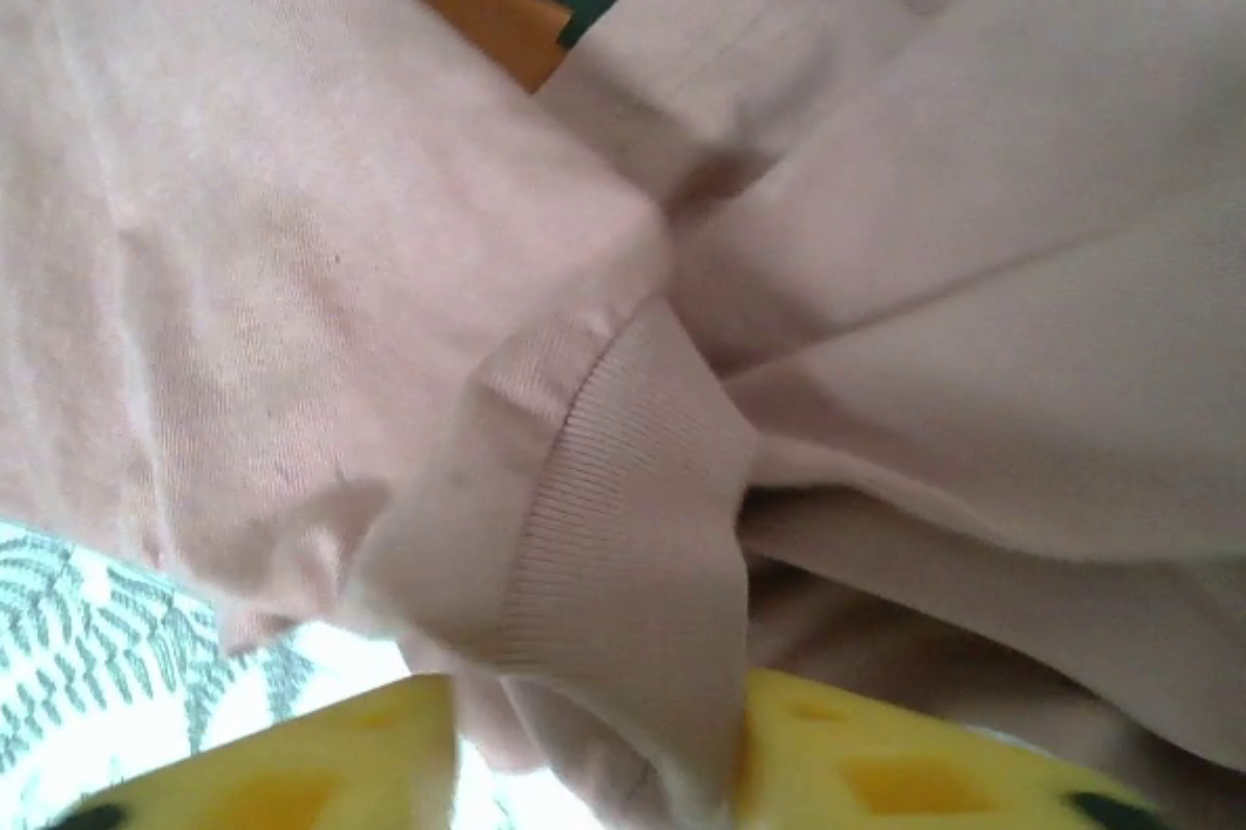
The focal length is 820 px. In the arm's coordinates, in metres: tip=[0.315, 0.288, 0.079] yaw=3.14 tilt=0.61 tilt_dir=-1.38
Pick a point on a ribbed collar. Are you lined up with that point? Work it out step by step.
Ribbed collar: pixel (618, 504)
Where the gripper would land, going straight down: (592, 709)
Gap right in the image ≈ 0.004 m
Gap up in the image ≈ 0.023 m
Image right, in the arm's axes = (cos(yaw), sin(yaw)) = (cos(3.14), sin(3.14)) = (-1.000, 0.002)
Image up, in the arm's axes = (-sin(yaw), cos(yaw)) = (-0.002, -1.000)
Move = gap right × image right + gap up × image up = 0.004 × (-1.000, 0.002) + 0.023 × (-0.002, -1.000) = (-0.004, -0.023) m
New position = tip + move = (0.315, 0.288) + (-0.004, -0.023) = (0.311, 0.265) m
Length of the move = √((-0.004)² + (-0.023)²) = 0.023 m
Lined up (within 0.02 m)? 0.023 ≥ 0.02, so no
